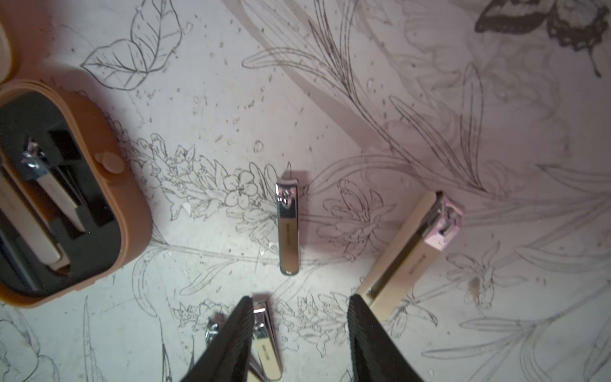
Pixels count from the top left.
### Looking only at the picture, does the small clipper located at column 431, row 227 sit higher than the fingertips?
yes

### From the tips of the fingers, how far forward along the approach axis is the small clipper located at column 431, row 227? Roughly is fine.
~3 cm

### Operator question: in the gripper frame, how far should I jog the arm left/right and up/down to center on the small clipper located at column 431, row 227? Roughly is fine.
right: 7 cm / up: 2 cm

